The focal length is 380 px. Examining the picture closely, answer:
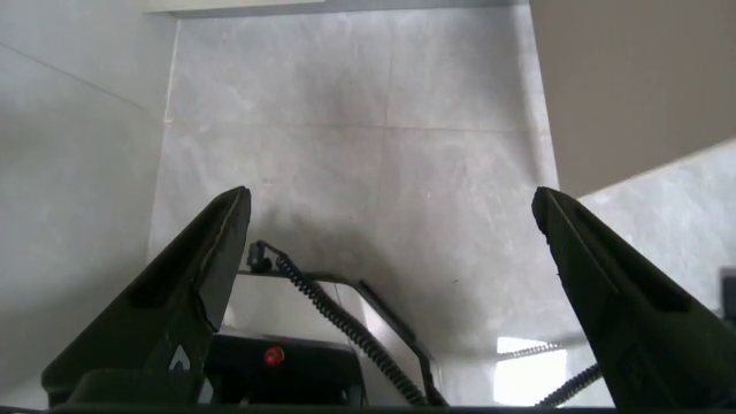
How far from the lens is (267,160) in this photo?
849mm

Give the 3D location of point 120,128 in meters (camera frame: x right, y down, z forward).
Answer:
(-0.524, -0.162, 0.799)

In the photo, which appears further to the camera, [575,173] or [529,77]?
[529,77]

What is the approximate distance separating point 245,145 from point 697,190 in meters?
0.897

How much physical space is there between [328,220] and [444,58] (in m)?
0.421

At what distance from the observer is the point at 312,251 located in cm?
81.0

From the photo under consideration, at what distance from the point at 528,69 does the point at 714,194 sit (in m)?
0.400

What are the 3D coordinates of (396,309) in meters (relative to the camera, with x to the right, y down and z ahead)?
(0.057, 0.210, 0.760)

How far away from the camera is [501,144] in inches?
29.32

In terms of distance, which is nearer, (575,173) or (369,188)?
(575,173)

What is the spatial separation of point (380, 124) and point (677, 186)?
569mm

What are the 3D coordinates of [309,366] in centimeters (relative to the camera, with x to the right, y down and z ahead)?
(-8.2, 23.0, 54.0)

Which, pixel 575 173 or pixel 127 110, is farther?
pixel 127 110

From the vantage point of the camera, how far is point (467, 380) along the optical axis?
28.55 inches

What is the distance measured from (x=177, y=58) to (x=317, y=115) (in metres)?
0.385

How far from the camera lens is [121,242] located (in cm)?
83.3

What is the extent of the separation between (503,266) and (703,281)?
33.0 cm

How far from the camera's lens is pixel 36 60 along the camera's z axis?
63.4 centimetres

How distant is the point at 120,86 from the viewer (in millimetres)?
788

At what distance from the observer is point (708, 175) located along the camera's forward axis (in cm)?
68.8

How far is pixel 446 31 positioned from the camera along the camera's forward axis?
80.7cm
